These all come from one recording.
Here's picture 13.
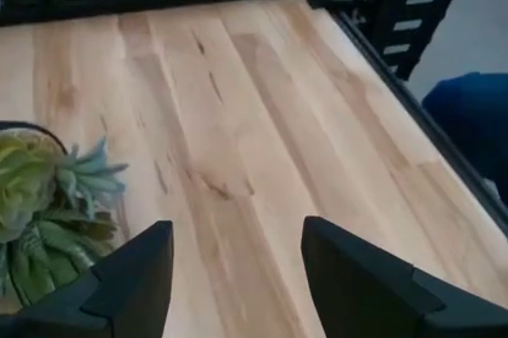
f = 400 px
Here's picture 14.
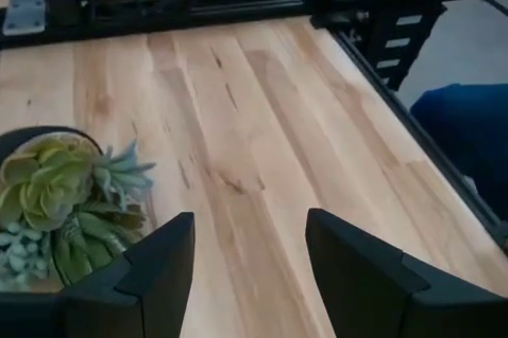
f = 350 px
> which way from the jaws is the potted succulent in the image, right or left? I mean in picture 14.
Left
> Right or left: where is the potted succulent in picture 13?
Left
